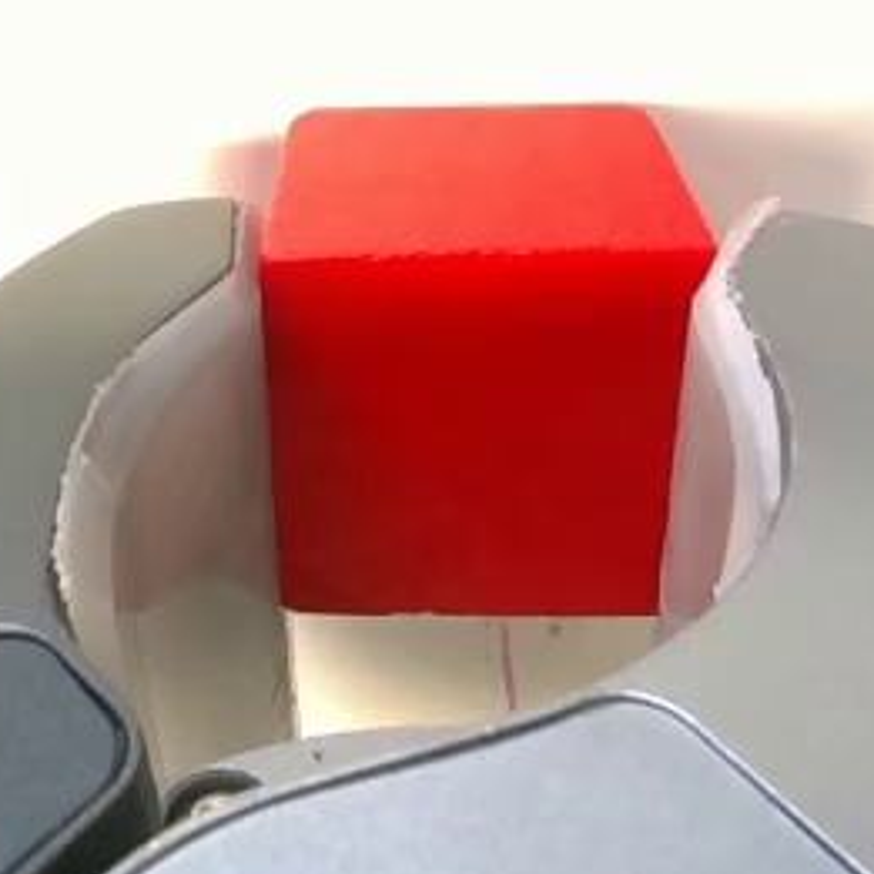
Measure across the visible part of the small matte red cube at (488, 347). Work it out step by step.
Physical size ≈ 5.3 cm
Edge pixels: (488, 108), (488, 614)
Size in the image = 614 - 108 = 506 px
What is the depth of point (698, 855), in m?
0.056
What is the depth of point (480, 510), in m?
0.119
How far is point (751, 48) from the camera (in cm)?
14.0
